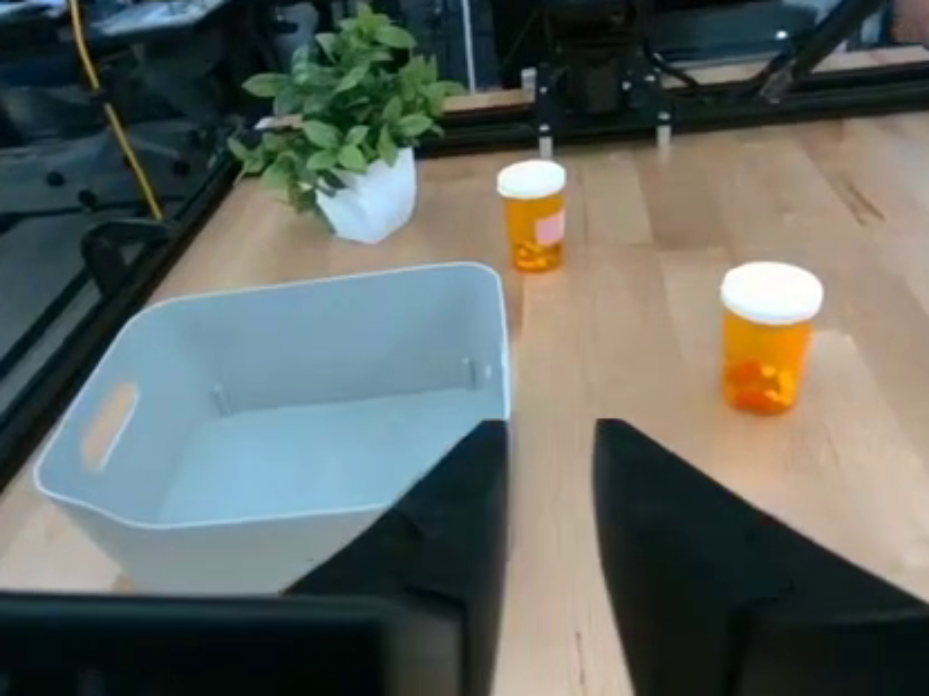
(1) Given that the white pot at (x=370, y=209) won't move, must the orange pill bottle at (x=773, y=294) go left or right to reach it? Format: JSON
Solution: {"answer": "left"}
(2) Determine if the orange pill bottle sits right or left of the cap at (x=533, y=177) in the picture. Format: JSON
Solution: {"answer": "right"}
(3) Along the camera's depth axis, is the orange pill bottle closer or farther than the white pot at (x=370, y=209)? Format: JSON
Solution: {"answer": "closer"}
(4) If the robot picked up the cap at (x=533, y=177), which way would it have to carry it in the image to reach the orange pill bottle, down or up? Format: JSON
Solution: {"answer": "down"}
